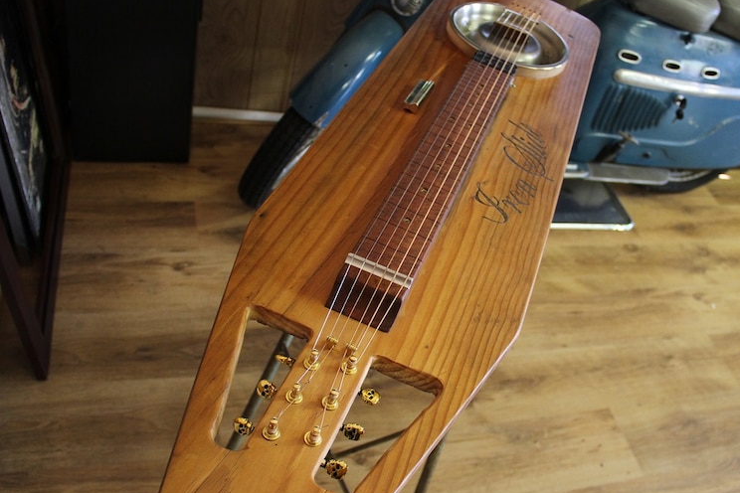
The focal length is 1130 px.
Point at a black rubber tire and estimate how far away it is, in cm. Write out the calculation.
Location: (276, 157)
Edges: (243, 201), (303, 118)
Apparent span = √((303 − 243)² + (201 − 118)²) = 102 px
Physical span ≈ 27.0 cm
Distance = focal length × physical span ÷ apparent span = 1130 × 27.0 ÷ 102 = 299.1 cm
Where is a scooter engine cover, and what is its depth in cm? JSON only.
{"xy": [675, 94], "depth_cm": 326.9}
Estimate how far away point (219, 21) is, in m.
3.20
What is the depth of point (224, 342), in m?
1.79
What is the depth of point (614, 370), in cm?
306.3
